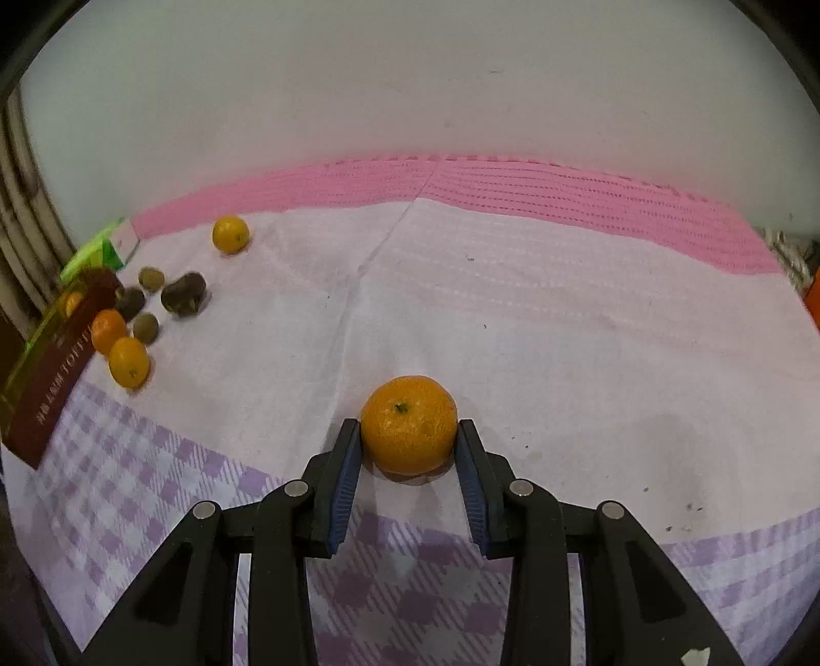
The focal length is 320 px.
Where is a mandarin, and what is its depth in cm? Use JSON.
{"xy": [409, 424], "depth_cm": 10.5}
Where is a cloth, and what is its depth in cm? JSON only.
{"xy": [564, 333], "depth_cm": 16.0}
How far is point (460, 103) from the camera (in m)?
0.297
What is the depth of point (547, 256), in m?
0.205
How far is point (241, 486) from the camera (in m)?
0.121
